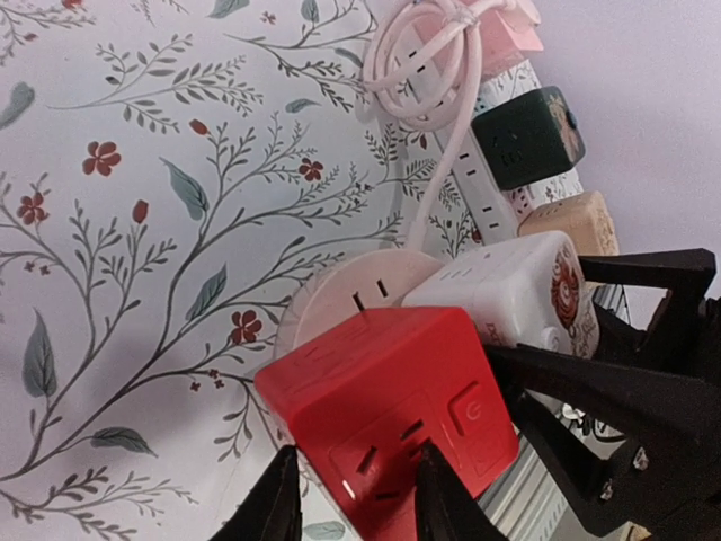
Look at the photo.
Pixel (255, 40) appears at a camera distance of 7.3 in.
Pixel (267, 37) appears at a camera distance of 7.5 in.
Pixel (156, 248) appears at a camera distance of 5.6 in.
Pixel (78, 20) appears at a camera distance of 4.9 in.
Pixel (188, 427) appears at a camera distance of 5.4 in.
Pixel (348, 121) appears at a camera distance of 8.6 in.
